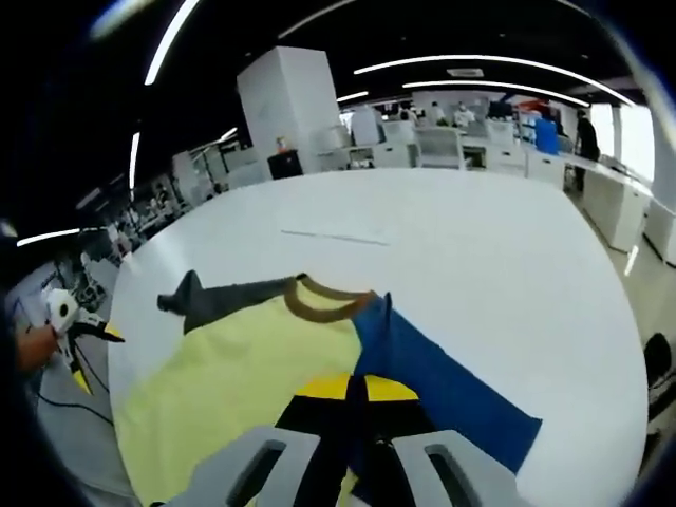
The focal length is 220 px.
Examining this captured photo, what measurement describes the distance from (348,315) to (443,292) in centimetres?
11.8

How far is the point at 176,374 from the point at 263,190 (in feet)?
3.50

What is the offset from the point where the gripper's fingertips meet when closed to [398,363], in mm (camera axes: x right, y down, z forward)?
(31, 26, 52)

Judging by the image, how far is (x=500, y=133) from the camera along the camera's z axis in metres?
1.35

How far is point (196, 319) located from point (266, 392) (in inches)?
7.92

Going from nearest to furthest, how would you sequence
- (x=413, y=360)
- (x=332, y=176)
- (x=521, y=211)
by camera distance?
(x=413, y=360) → (x=521, y=211) → (x=332, y=176)

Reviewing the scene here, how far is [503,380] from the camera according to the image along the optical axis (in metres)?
0.14

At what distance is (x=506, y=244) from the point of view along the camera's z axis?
298 mm

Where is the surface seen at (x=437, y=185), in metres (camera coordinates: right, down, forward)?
(0.261, -0.249, 0.595)

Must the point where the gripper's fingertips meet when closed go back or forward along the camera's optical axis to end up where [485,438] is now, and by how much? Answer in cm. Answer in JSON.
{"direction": "back", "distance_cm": 2.7}

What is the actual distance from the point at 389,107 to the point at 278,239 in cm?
525.0

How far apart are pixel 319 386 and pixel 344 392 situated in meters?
0.01

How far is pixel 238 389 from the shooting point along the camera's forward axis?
0.19 m

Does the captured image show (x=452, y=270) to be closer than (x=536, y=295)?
No

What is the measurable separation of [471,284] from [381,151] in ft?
7.20

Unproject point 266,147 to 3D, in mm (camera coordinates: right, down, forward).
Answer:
(-1259, -1865, 2894)

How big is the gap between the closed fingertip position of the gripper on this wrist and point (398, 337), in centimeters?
8.9

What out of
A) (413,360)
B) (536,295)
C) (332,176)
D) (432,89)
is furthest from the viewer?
(432,89)

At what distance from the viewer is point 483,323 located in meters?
0.20

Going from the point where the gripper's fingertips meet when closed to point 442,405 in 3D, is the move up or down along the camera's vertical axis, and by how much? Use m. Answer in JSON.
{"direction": "down", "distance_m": 0.048}

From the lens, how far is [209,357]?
22.7cm

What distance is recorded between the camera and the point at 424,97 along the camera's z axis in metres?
4.26

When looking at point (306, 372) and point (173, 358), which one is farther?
point (173, 358)

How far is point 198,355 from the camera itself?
232mm

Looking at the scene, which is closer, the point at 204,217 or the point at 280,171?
the point at 204,217

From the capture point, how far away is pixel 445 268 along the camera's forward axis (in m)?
0.29

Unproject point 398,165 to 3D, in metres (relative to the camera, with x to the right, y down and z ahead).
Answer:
(0.494, -1.044, 2.040)
